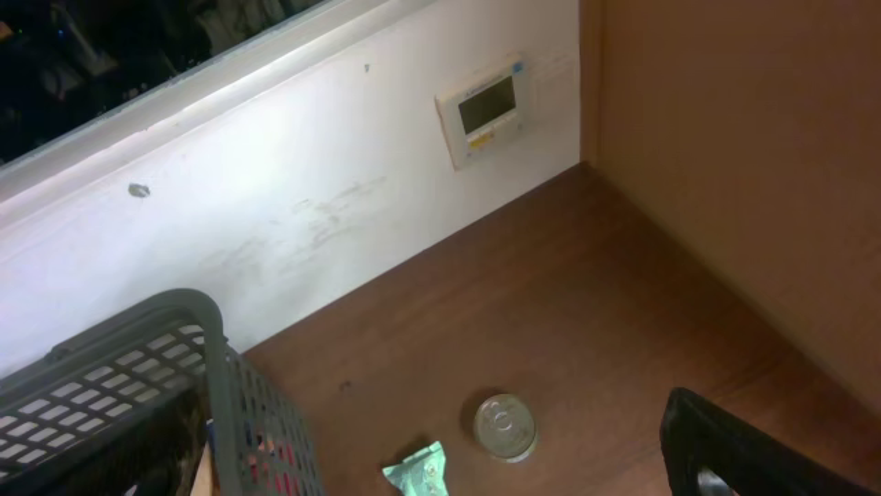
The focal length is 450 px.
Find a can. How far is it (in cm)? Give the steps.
Pixel: (505, 434)
Opposite edges: (482, 404), (531, 453)
Size in pixels = √((531 − 482)² + (453 − 404)²) = 69 px
True size ≈ 7.7 cm
Distance from the camera = focal length × true size / size in pixels = 450 × 7.7 / 69 = 50.2 cm
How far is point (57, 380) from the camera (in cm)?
45.2
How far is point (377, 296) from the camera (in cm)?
72.0
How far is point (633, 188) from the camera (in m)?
0.686
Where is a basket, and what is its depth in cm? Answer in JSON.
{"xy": [154, 353], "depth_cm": 47.7}
